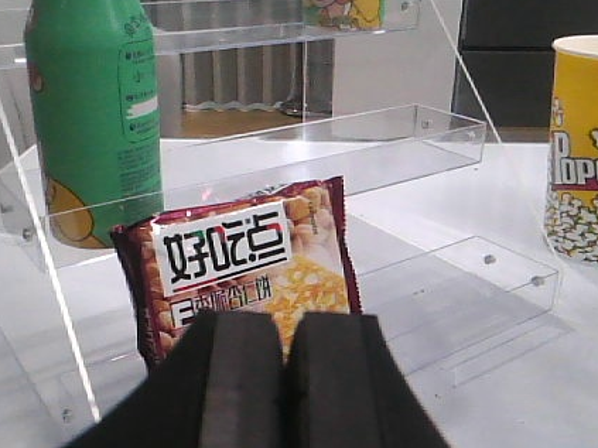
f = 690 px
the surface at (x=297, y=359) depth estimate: 0.101 metres
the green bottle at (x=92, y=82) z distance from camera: 0.346 metres
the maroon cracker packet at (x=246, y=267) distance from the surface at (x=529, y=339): 0.230 metres
